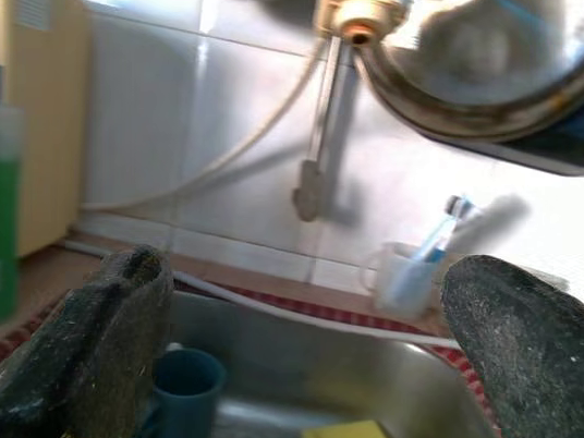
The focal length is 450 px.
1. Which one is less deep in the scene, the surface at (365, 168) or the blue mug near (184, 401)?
blue mug near (184, 401)
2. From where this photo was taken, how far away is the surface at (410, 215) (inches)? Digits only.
22.2
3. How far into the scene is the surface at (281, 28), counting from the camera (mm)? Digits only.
519
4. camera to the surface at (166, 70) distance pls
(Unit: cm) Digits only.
53.2
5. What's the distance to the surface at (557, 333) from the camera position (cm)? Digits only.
6.9
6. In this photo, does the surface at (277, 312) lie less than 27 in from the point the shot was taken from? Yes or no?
yes
